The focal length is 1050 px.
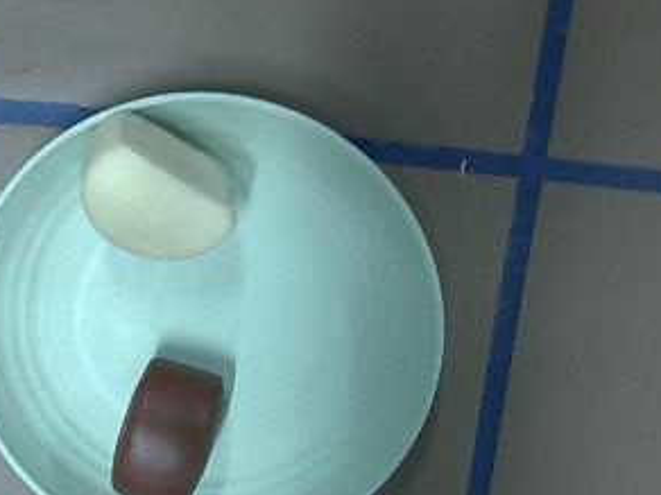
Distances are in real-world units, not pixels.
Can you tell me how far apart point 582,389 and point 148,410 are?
191 millimetres

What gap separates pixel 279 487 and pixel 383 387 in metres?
0.065

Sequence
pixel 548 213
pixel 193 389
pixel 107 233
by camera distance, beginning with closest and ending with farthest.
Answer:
pixel 107 233, pixel 193 389, pixel 548 213

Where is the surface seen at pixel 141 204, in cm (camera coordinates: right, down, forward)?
(-7.2, -1.7, 39.7)

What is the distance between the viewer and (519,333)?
0.468 metres

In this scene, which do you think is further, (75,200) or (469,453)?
(469,453)

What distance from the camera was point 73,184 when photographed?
0.434 m

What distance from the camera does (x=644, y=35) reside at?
0.447 metres

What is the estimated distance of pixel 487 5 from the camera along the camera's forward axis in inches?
17.32

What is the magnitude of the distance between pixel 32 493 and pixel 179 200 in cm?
16.4

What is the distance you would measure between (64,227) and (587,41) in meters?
0.231

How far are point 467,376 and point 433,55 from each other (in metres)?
0.140

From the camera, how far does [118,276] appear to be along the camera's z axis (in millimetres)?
447

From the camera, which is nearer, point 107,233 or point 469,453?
point 107,233

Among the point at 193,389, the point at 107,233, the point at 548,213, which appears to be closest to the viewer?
the point at 107,233

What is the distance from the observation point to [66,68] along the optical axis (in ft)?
1.413

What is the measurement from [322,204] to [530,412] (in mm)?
132

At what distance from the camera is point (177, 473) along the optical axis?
0.426 metres

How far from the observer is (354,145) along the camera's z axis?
44.7cm

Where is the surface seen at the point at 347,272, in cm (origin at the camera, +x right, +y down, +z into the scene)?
(0.7, 1.1, 45.2)

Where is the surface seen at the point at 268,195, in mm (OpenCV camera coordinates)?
(-26, -22, 444)

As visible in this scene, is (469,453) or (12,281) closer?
(12,281)

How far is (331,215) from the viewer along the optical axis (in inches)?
17.48
